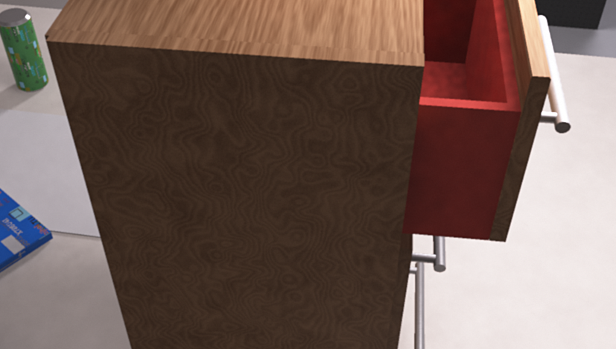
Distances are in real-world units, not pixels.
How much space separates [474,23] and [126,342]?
54.2 cm

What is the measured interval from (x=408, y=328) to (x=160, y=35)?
566mm

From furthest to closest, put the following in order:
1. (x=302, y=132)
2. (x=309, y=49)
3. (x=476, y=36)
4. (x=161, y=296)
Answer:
(x=476, y=36) → (x=161, y=296) → (x=302, y=132) → (x=309, y=49)

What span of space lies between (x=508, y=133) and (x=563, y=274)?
54.6cm

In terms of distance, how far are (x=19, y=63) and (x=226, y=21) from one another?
0.852 m

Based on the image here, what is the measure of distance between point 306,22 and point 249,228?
15.8 cm

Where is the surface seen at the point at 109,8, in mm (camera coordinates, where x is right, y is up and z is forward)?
(-126, 105, 468)

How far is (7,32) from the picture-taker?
3.792ft

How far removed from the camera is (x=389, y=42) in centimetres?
44.1

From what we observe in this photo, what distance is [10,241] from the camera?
974 mm

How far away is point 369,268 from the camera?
54.7cm

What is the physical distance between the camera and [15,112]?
1195 millimetres

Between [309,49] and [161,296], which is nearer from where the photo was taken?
[309,49]

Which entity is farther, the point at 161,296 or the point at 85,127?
the point at 161,296

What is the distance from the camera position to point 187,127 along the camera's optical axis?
47.3 cm

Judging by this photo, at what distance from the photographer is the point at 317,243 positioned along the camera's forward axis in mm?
535

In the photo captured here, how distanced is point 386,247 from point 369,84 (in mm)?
143

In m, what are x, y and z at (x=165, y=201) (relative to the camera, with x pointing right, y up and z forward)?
(-0.101, -0.019, 0.523)

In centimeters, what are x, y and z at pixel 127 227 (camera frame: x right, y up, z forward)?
(-13.4, -3.9, 54.6)

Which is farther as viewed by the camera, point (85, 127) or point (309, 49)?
point (85, 127)

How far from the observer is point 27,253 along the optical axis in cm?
97.3

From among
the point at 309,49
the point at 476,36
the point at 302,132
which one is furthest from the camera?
the point at 476,36

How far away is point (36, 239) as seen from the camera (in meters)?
0.977
